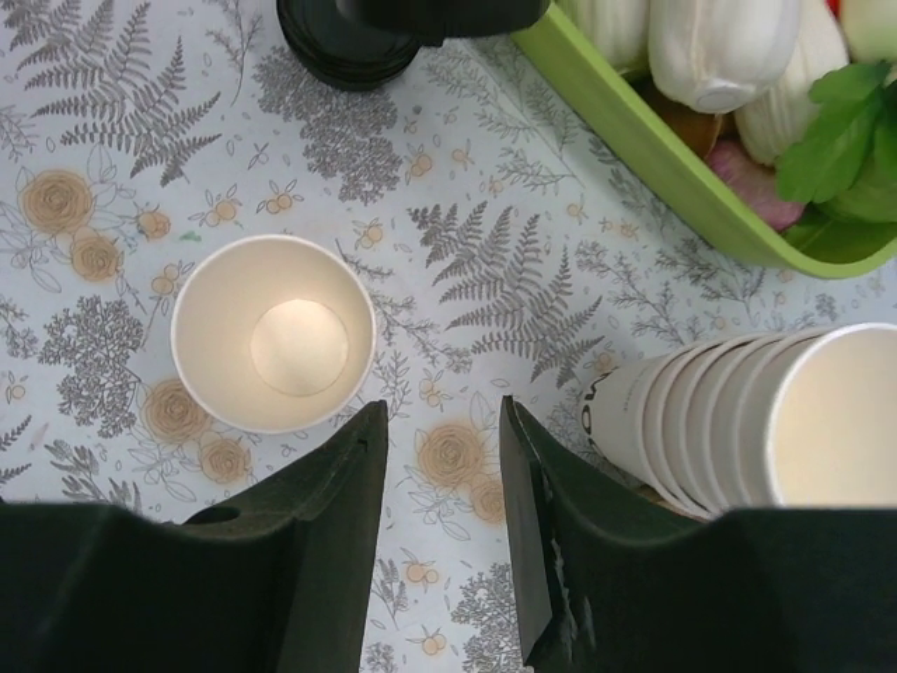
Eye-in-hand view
Given the gripper's current pointing direction, how far ahead of the fingertips is the paper cup at (817, 428)? Answer in centimetres. Number only.
2.3
Give the distance from the end effector fingertips to the green tray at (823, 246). Answer in centimetres. Number only.
35.9
Where's the paper cup at (817, 428) relative to the claw, left or right?
right
